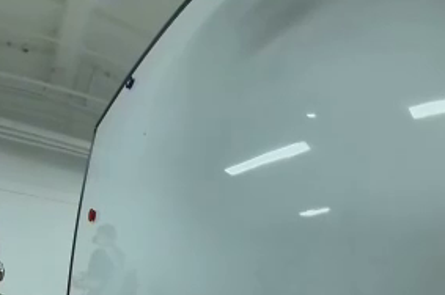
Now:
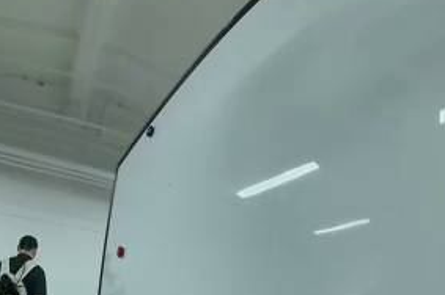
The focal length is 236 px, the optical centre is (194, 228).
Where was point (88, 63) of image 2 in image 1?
[75, 29]
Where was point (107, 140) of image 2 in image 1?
[93, 110]
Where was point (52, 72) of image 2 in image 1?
[37, 38]
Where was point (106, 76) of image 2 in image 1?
[93, 43]
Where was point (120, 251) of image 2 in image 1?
[91, 215]
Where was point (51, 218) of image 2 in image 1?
[30, 191]
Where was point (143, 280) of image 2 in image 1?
[114, 248]
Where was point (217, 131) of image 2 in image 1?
[204, 70]
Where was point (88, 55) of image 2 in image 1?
[76, 20]
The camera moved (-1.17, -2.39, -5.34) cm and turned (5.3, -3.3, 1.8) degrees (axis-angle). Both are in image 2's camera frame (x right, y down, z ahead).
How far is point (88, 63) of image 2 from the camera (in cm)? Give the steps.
In image 1: (75, 29)
Lens distortion: too large to triangulate
Depth ≈ 223.8 cm
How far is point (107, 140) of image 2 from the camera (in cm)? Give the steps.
In image 1: (93, 110)
Lens distortion: too large to triangulate
Depth ≈ 292.2 cm
